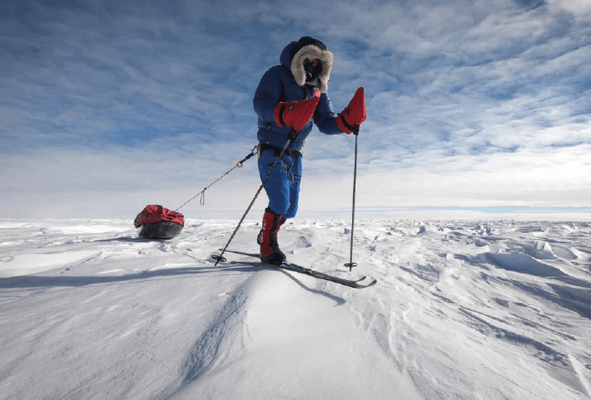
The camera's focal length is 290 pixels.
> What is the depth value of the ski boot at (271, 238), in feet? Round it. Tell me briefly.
Somewhere near 8ft.
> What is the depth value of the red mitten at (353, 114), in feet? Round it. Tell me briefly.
Somewhere near 7ft.
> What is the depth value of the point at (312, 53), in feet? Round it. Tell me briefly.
Somewhere near 8ft.
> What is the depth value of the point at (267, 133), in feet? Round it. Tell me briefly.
Somewhere near 8ft.
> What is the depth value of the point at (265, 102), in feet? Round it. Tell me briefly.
Somewhere near 7ft.
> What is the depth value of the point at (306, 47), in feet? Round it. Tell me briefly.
Somewhere near 8ft.
